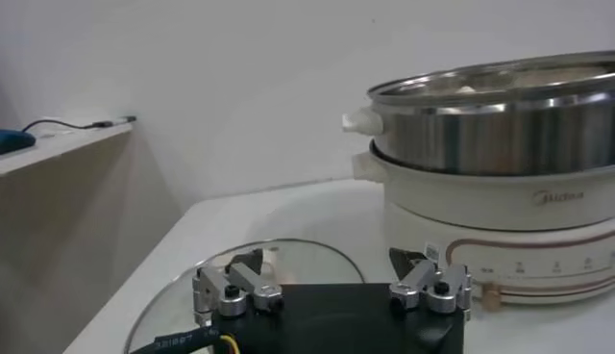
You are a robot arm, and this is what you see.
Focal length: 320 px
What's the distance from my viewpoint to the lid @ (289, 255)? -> approximately 471 millimeters
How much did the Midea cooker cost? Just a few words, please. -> Can't tell from the photo.
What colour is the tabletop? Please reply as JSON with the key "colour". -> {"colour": "white"}
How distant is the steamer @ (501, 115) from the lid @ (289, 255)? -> approximately 329 millimeters
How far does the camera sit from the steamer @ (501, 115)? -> approximately 254 millimeters
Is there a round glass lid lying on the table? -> Yes, a round glass lid is lying flat on the table.
